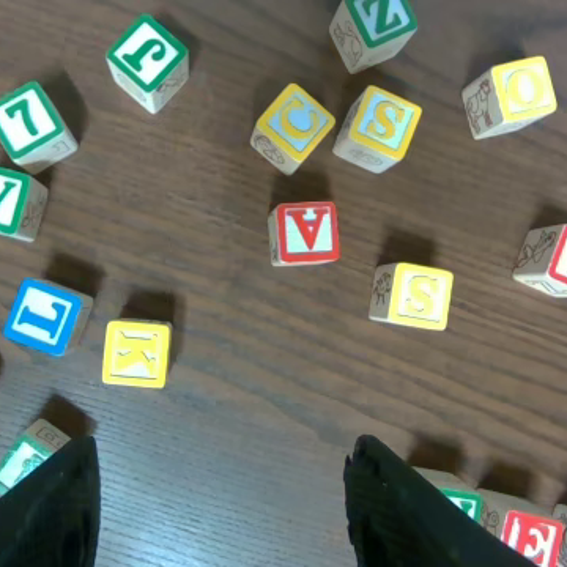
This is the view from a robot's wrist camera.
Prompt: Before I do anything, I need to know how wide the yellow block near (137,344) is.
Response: Somewhere near 3.0 cm.

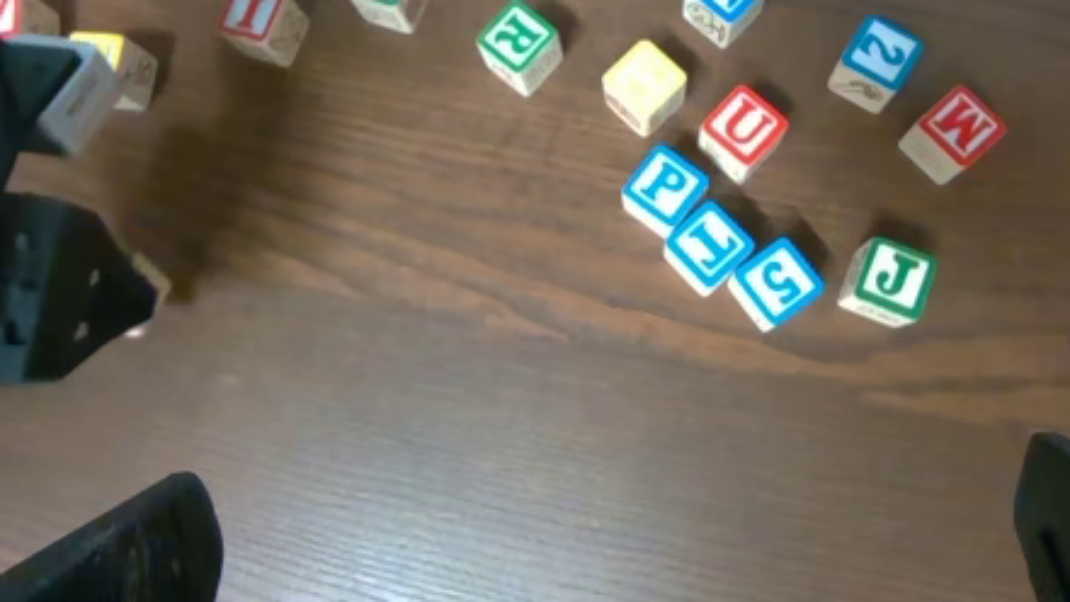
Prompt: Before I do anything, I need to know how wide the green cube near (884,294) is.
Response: Somewhere near 3.5 cm.

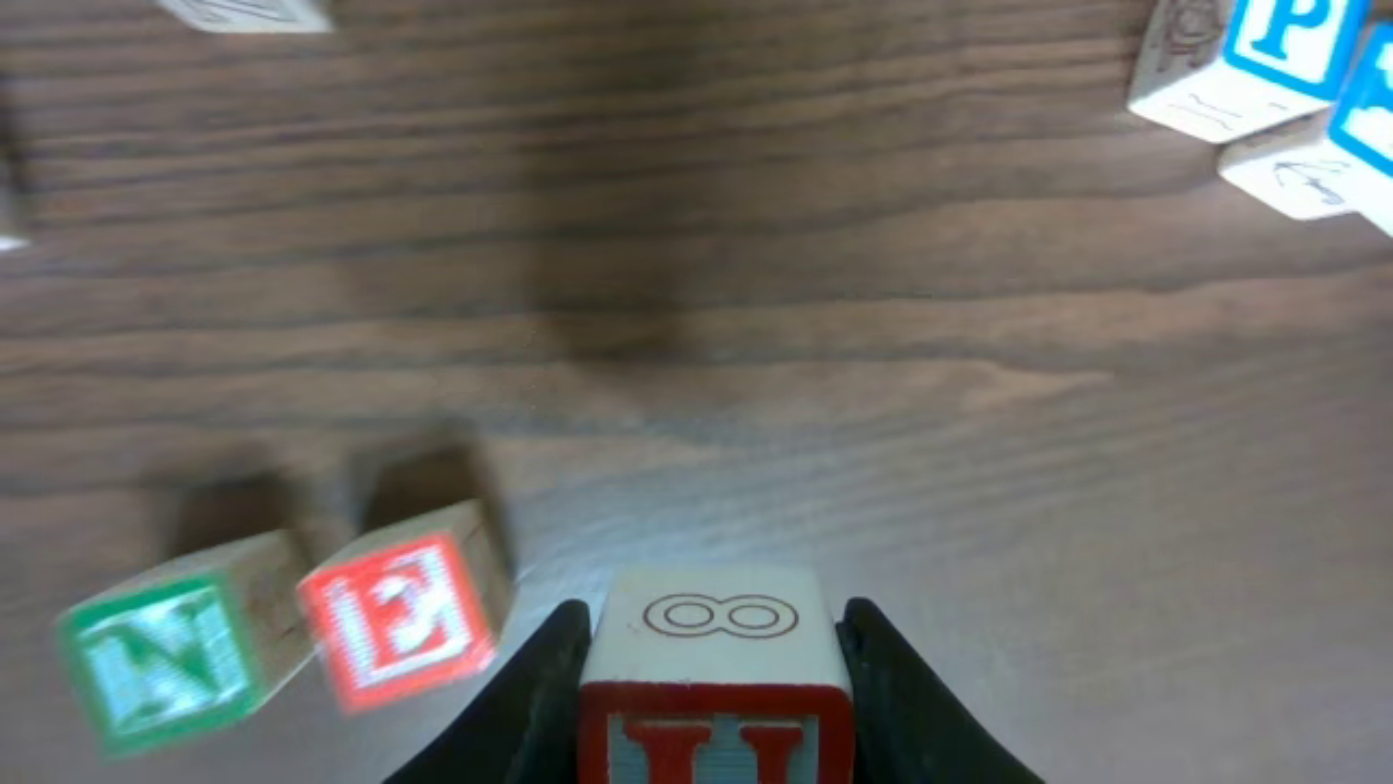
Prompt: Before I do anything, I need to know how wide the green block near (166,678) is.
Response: Somewhere near 3.1 cm.

